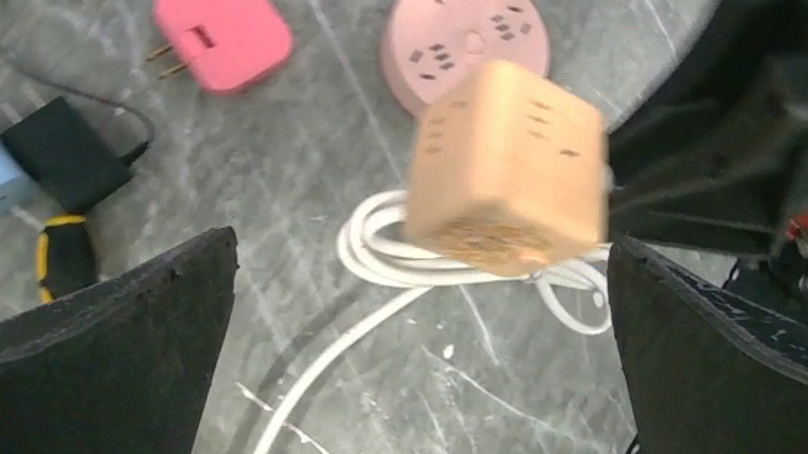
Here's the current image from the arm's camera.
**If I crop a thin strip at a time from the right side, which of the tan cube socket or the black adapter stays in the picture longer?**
the black adapter

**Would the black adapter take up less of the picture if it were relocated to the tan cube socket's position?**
no

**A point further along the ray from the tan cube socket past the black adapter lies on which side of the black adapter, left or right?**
left

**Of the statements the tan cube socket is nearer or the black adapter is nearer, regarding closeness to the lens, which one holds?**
the tan cube socket is nearer

